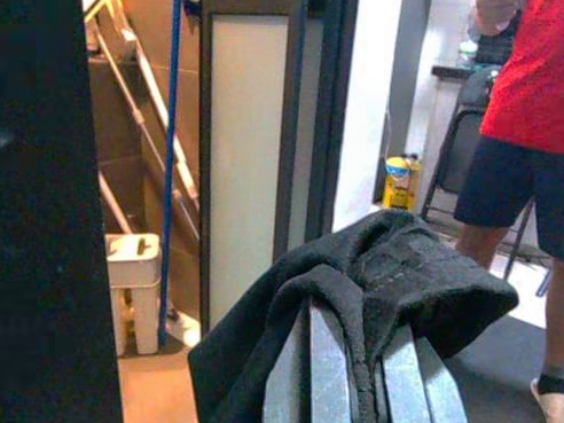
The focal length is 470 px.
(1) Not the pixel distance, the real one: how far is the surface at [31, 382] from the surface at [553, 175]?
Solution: 1.088 m
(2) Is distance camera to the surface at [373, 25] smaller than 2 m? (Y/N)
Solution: Y
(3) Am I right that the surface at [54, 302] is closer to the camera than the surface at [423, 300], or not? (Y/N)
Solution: N
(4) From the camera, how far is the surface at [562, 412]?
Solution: 1.134 m
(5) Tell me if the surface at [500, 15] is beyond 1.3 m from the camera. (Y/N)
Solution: N
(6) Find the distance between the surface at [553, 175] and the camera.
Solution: 1.044 m
